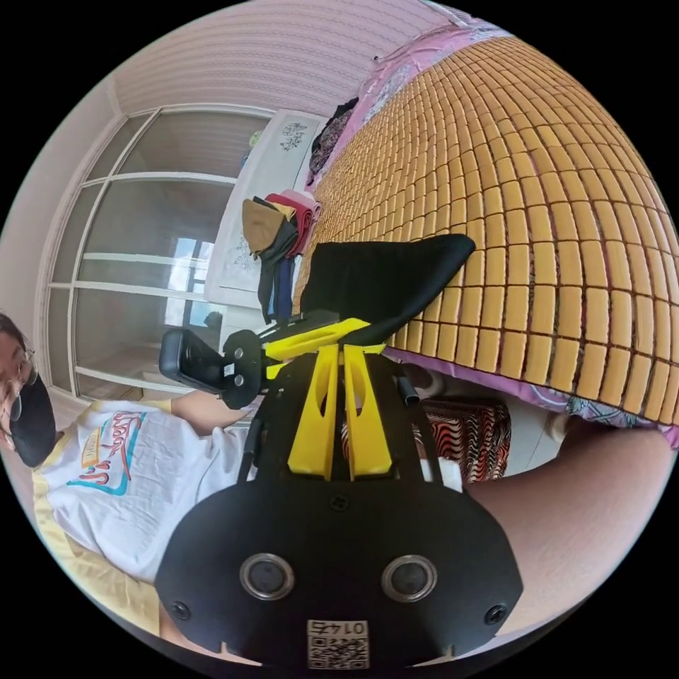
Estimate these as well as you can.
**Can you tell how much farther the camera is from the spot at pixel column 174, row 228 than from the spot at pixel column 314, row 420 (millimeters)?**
1022

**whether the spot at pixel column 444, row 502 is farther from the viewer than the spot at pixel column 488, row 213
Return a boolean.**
false

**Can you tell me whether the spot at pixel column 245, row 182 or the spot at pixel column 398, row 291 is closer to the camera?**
spot at pixel column 398, row 291

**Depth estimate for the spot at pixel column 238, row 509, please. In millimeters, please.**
40

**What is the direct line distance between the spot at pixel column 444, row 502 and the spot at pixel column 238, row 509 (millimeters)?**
58

